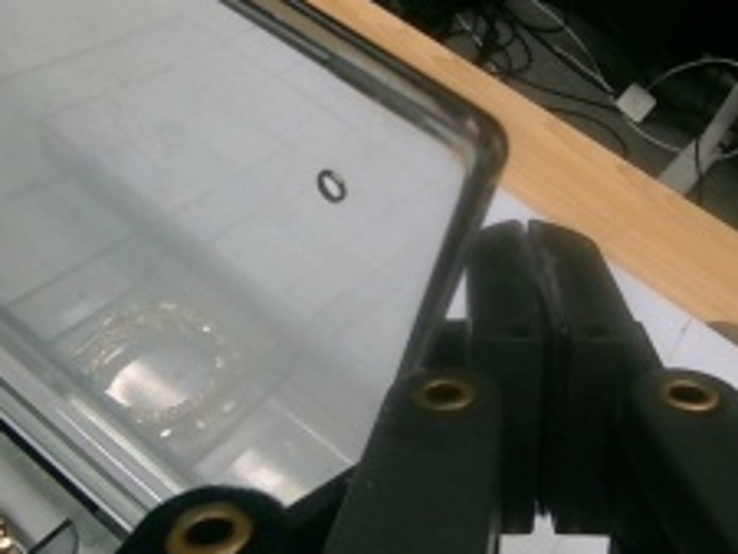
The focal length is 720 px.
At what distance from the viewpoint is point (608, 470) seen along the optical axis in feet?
0.25

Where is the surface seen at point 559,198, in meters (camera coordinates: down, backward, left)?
(-0.038, -0.337, -0.093)

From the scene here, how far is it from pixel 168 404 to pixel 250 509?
0.547ft

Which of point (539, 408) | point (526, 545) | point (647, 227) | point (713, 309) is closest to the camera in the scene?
point (539, 408)

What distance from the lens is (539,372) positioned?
8.0 centimetres

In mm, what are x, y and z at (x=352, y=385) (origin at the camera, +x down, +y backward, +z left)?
(35, -232, 4)

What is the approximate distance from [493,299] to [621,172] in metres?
0.30

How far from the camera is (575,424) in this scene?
7.8 centimetres

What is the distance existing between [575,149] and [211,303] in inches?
8.44

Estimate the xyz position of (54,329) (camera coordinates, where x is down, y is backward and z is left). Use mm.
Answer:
(16, -233, 95)

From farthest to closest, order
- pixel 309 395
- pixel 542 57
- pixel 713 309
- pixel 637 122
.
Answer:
pixel 542 57, pixel 637 122, pixel 713 309, pixel 309 395

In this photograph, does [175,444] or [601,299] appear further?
[175,444]

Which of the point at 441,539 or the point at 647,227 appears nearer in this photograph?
the point at 441,539

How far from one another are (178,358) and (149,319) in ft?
0.06

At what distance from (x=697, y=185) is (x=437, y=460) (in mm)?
1519

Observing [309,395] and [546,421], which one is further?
[309,395]

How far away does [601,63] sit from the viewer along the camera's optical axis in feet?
5.48

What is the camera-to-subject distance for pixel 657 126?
5.086 ft

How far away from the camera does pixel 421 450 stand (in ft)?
0.21

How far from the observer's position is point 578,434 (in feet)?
0.26

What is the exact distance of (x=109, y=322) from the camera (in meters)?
0.24

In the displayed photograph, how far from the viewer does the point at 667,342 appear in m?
0.26
